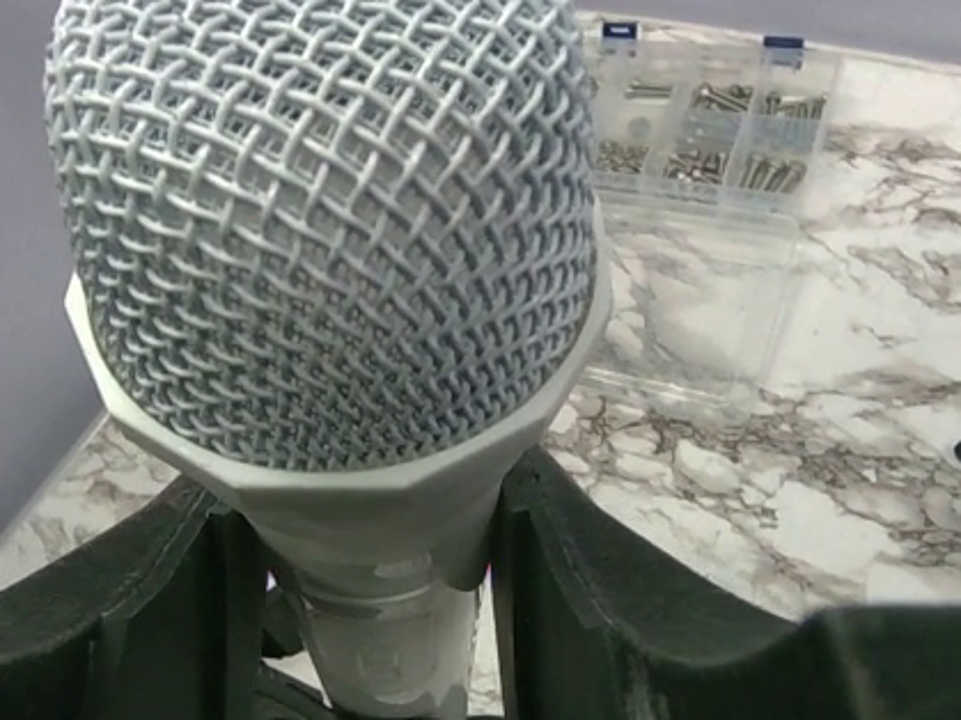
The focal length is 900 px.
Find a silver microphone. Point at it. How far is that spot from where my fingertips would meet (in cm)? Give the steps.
Where the fingertips would meet: pixel (381, 459), depth ≈ 14.9 cm
Silver microphone: pixel (317, 115), depth ≈ 6.3 cm
Forward = object depth − fingertip depth = 6.3 − 14.9 = -8.6 cm
Right of the fingertips ≈ -0.1 cm
Down from the fingertips ≈ -3.5 cm
Distance = √(forward² + right² + down²) = √((-8.6)² + (-0.1)² + (-3.5)²) = 9.3 cm
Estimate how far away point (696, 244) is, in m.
0.585
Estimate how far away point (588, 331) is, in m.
0.084
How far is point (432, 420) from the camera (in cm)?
7.7
